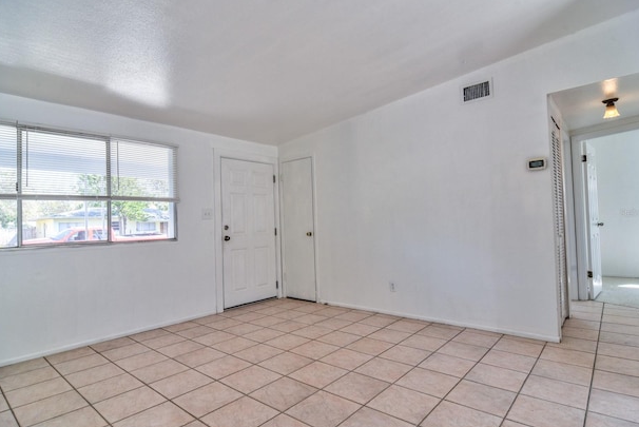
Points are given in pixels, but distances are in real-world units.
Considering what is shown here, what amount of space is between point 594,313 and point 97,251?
525 centimetres

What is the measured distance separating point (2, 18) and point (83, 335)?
263cm

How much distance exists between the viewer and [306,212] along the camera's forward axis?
15.5 feet

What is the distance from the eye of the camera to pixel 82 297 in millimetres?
3170

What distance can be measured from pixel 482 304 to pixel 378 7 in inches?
108

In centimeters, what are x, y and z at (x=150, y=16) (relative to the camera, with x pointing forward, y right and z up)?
(192, -97, 113)

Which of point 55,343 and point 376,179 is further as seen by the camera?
point 376,179

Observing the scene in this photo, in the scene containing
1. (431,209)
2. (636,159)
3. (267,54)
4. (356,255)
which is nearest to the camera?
(267,54)

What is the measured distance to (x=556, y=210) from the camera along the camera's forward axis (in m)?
3.03

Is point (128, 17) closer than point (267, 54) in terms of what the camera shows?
Yes

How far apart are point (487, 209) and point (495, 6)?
1.70m

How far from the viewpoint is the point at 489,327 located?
10.4 ft

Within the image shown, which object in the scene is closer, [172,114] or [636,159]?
[172,114]

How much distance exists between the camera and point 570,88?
2769mm

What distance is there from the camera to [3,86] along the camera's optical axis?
105 inches

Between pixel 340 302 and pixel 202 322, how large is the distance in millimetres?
1694

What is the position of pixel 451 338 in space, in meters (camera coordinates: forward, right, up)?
(3.03, 1.21, -1.14)

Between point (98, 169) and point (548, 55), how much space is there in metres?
4.28

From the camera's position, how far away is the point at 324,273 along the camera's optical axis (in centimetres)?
453

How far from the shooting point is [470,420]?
1821mm

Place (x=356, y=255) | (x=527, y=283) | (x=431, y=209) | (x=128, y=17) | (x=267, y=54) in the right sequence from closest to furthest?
(x=128, y=17), (x=267, y=54), (x=527, y=283), (x=431, y=209), (x=356, y=255)

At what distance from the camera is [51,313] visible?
299 cm

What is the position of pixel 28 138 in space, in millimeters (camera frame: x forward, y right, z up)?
(2914, -2519, 650)
